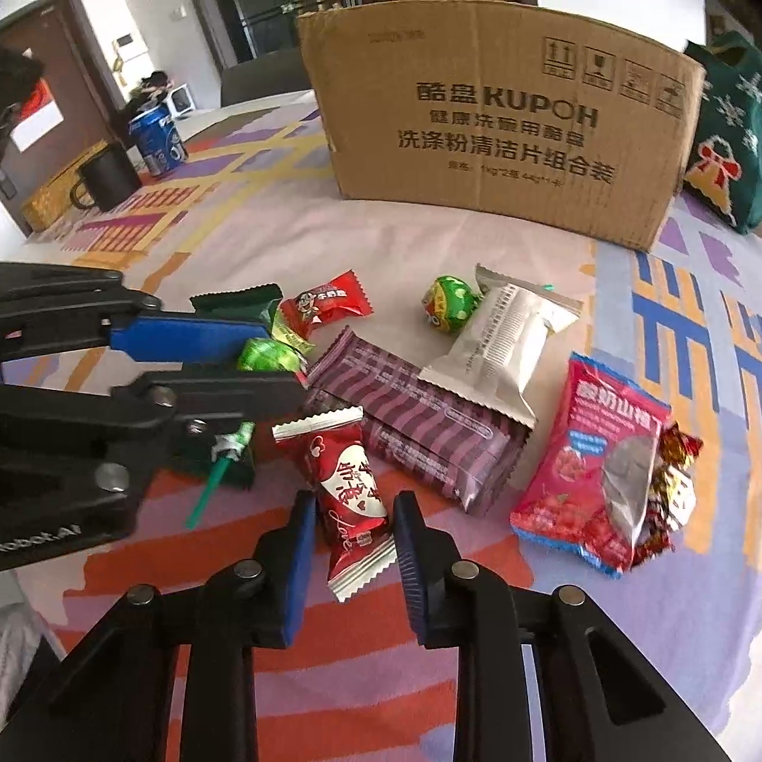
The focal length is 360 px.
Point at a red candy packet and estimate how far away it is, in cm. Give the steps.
Location: (325, 445)
Opposite edges: (316, 415), (361, 586)
Size in pixels = √((361 - 316)² + (586 - 415)²) = 177 px
Real size ≈ 5.7 cm
Distance from the camera = focal length × real size / size in pixels = 360 × 5.7 / 177 = 11.6 cm
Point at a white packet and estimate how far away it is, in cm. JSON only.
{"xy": [491, 361], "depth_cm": 12.7}
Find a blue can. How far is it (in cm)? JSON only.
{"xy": [156, 133], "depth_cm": 33.4}
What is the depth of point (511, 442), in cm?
12.9
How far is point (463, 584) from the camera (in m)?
0.068
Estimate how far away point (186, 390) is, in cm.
8.6
